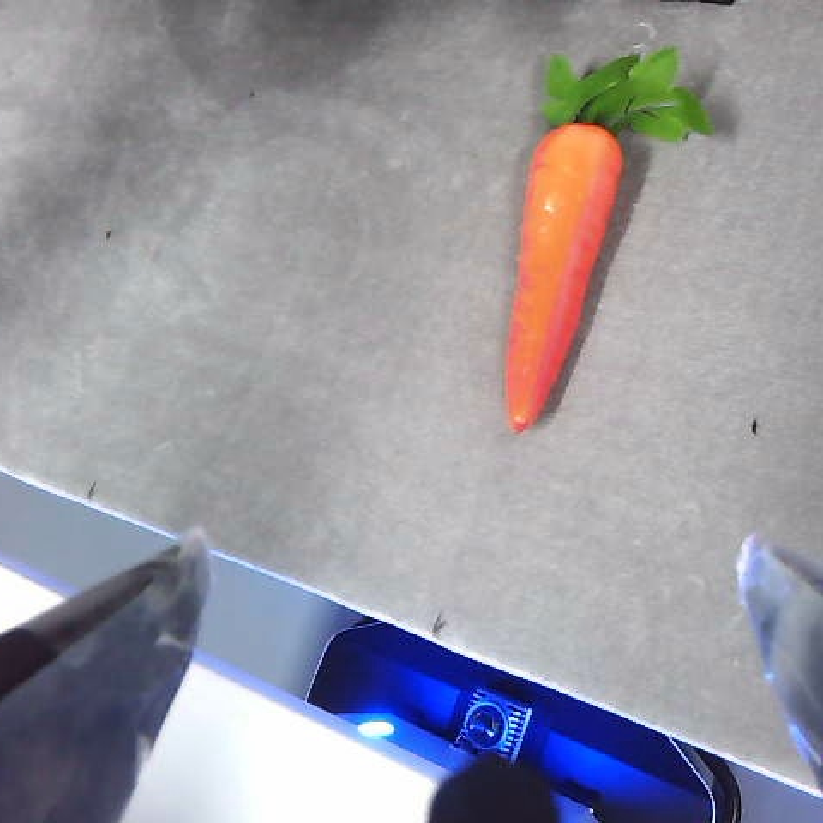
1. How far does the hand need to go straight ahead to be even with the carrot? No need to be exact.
25 cm
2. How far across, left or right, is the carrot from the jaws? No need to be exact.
7 cm right
